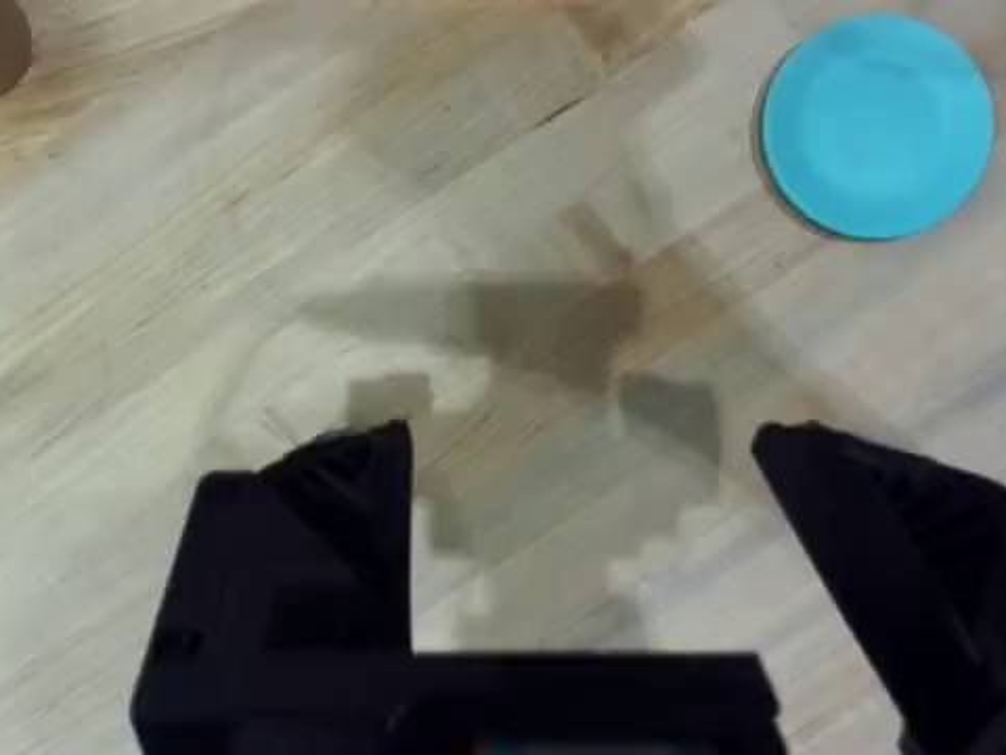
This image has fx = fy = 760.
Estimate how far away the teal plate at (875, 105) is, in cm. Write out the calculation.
Physical span ~ 11.4 cm
Edge pixels: (761, 126), (992, 126)
Apparent span = 992 - 761 = 231 px
Depth = focal length * physical span / apparent span = 760 * 11.4 / 231 = 37.5 cm
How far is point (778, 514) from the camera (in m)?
0.397
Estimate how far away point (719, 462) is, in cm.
39.8
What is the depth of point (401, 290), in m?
0.404
